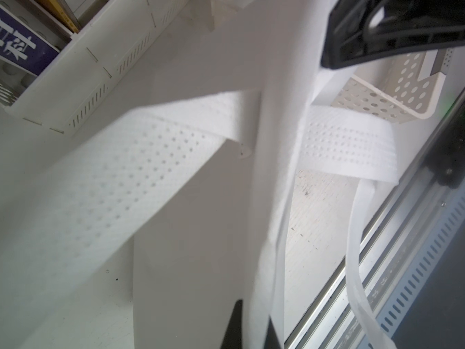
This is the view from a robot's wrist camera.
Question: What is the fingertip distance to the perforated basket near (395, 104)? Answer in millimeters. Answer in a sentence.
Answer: The perforated basket near (395, 104) sits 283 mm from the gripper's fingertips.

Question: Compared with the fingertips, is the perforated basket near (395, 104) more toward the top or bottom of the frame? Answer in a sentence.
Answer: The perforated basket near (395, 104) is nearer the top of the frame than the fingertips.

